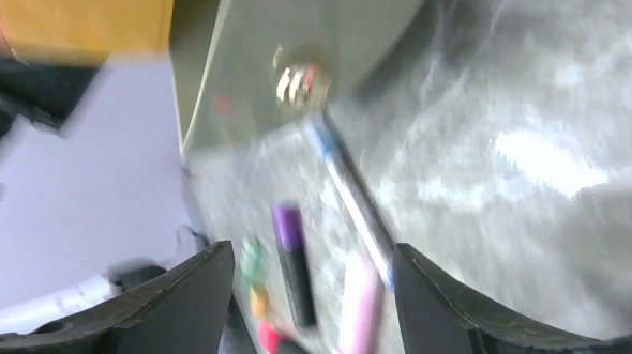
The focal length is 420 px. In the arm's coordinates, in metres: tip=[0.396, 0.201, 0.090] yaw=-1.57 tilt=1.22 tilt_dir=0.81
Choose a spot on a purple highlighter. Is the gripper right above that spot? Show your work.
Purple highlighter: at (286, 215)
Spot straight below the gripper: (464, 227)
Gap right in the picture ≈ -0.184 m
Gap up in the picture ≈ -0.029 m (measured parallel to the ground, though from here the point appears above the landing spot)
Picture right, in the arm's axes = (cos(yaw), sin(yaw)) = (cos(-1.57), sin(-1.57)) = (0.001, -1.000)
Picture up, in the arm's axes = (-sin(yaw), cos(yaw)) = (1.000, 0.001)
Move = gap right * picture right + gap up * picture up = -0.184 * (0.001, -1.000) + (-0.029) * (1.000, 0.001) = (-0.029, 0.184) m
Target = tip + move = (0.396, 0.201) + (-0.029, 0.184) = (0.367, 0.385) m
Distance to move = sqrt((-0.029)^2 + 0.184^2) = 0.186 m
Lined up (within 0.02 m)? 0.186 >= 0.02, so no
